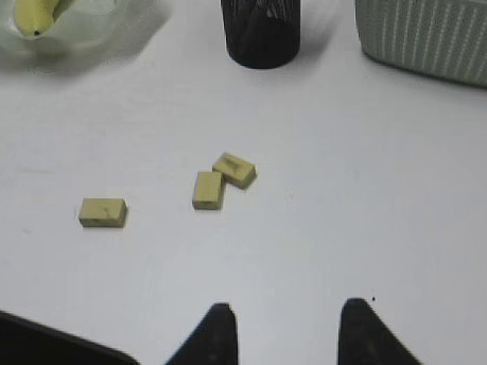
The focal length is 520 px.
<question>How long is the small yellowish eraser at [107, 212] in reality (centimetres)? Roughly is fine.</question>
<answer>~3 cm</answer>
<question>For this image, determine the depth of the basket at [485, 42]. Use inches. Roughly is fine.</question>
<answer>~17 in</answer>
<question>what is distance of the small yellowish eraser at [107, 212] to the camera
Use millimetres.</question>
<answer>~392 mm</answer>
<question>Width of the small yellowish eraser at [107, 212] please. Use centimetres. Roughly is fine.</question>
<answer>~2 cm</answer>
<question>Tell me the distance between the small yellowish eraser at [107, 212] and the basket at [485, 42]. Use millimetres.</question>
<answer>~334 mm</answer>
